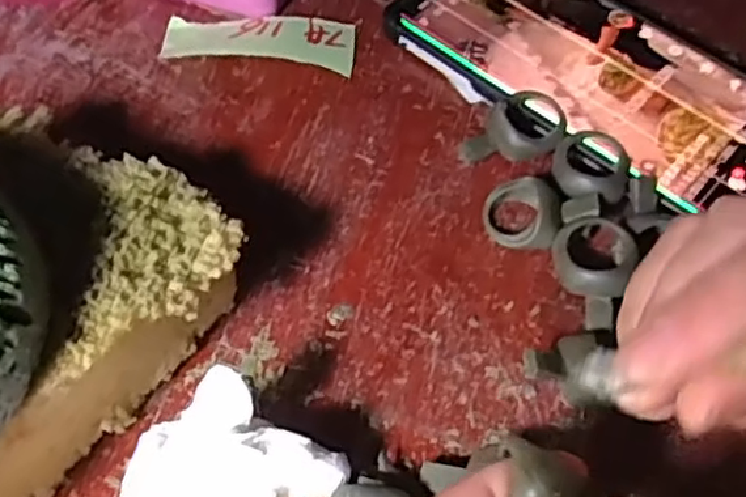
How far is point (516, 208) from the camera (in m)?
0.262
